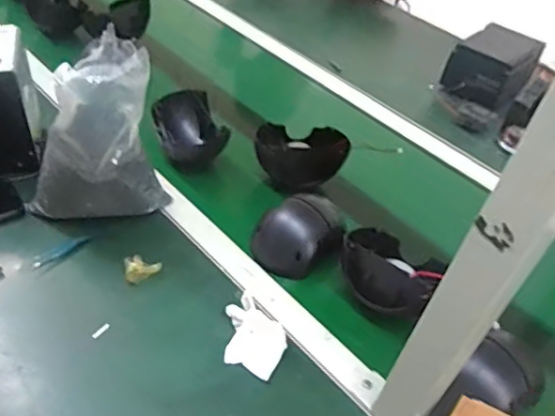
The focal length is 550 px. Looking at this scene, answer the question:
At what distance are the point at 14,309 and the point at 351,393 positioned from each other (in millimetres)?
377

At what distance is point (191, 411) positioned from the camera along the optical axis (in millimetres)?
510

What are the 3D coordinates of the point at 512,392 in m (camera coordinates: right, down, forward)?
(0.230, 0.185, 0.545)

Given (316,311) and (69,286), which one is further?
(316,311)

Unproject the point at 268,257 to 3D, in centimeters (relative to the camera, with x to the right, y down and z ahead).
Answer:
(-1.5, 6.7, 69.8)

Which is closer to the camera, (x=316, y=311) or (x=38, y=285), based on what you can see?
(x=38, y=285)

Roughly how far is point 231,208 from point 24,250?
316 millimetres

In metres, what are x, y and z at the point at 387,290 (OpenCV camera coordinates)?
(0.120, 0.096, 0.624)

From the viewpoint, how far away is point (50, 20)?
1074 mm

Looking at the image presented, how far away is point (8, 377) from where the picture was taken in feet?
1.651

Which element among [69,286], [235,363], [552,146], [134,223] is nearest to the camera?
[552,146]

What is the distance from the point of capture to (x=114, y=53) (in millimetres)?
700

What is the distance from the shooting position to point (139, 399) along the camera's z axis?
1.674ft

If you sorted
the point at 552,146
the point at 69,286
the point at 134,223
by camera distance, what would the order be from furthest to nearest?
the point at 134,223 → the point at 69,286 → the point at 552,146

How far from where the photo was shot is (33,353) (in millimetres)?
531

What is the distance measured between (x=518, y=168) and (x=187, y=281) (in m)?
0.390

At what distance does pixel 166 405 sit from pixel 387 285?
0.278 metres

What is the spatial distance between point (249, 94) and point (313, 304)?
114.5 cm

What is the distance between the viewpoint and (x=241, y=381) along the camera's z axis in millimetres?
543

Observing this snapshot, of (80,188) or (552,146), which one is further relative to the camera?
(80,188)

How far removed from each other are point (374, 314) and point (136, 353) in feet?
0.913

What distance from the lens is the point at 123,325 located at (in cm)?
57.9

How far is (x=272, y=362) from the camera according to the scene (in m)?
0.560
